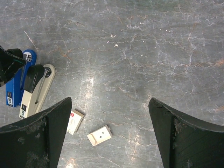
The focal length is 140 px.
<question>Compare the labelled box seen at (74, 122) and the blue stapler seen at (13, 88): which is nearer the fingertips?</question>
<answer>The labelled box</answer>
<question>lateral offset of the plain box seen at (99, 135) from the gripper fingers? (in mm) A rough figure will do.</question>
<answer>26 mm left</answer>
<question>how much left or right till im lined up with the beige stapler seen at (35, 91)
(in mm) A rough figure will do.</question>
<answer>177 mm left</answer>
